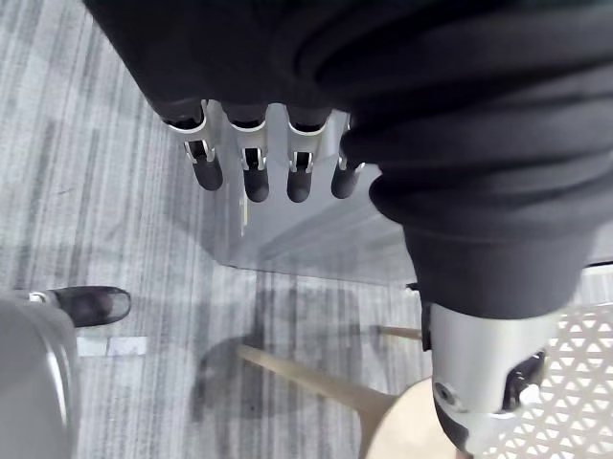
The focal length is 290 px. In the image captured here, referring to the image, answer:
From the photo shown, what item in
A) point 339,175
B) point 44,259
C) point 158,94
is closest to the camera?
point 158,94

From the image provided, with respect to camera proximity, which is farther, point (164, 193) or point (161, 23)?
point (164, 193)

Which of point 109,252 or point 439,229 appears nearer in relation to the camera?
point 439,229

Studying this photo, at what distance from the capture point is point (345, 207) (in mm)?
317

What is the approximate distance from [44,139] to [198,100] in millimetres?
630

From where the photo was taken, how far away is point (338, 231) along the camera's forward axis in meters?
0.364

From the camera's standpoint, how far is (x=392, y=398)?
10.74 inches

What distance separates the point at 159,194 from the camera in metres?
0.579

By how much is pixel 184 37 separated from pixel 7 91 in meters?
0.704

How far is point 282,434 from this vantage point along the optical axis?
0.606 m

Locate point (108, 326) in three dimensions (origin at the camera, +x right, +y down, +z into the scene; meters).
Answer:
(-0.357, 0.154, 0.507)

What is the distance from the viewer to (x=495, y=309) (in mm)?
67

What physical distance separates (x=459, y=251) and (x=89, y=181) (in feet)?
2.136

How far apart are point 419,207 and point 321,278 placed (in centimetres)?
66.5

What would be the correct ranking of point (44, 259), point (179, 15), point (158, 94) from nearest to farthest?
point (179, 15) → point (158, 94) → point (44, 259)

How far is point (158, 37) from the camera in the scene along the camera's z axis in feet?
0.202

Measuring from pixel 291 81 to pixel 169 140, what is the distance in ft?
2.085

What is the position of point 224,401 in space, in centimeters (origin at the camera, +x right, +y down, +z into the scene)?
(-17.5, 32.0, 56.9)

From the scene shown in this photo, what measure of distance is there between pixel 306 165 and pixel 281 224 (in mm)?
300

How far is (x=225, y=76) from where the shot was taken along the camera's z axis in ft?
0.234

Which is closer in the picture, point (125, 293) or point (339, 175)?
point (339, 175)

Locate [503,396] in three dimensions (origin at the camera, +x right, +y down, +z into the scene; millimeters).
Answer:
(55, 46, 83)

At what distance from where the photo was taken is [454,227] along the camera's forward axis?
61 millimetres
